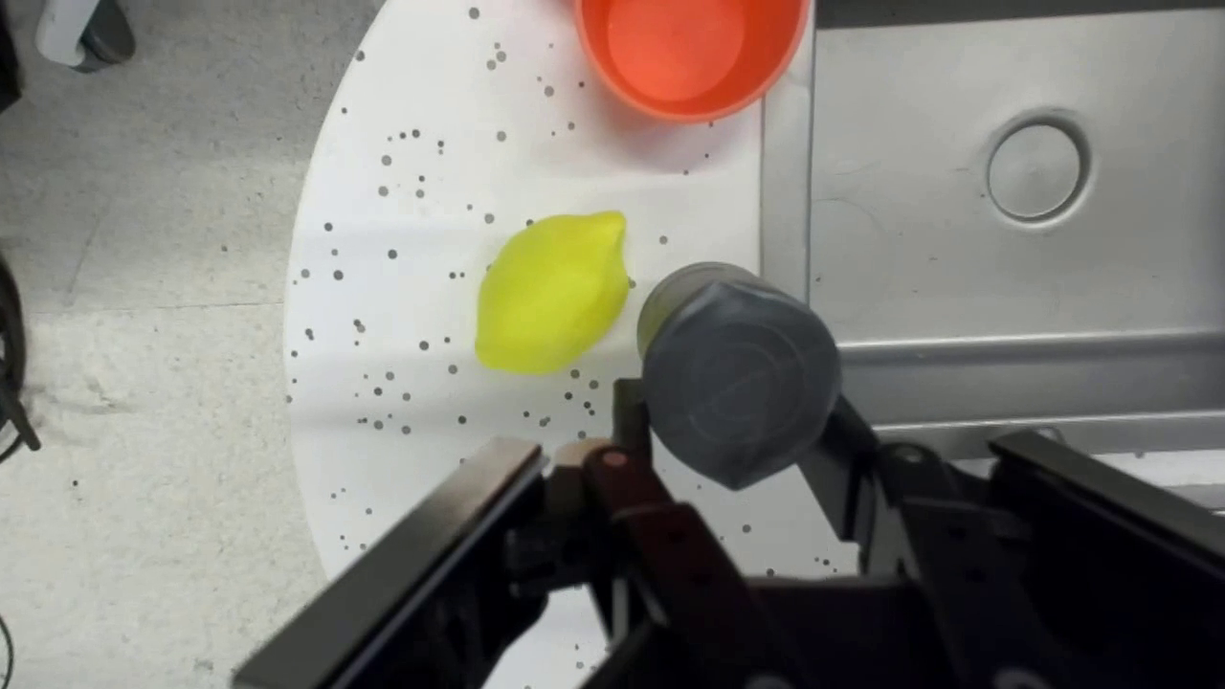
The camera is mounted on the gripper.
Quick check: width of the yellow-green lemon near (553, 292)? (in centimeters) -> 4.5
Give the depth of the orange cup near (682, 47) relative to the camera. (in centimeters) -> 21.2
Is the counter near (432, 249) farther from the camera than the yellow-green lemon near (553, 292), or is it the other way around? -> counter
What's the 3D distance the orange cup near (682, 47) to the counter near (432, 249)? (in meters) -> 0.101
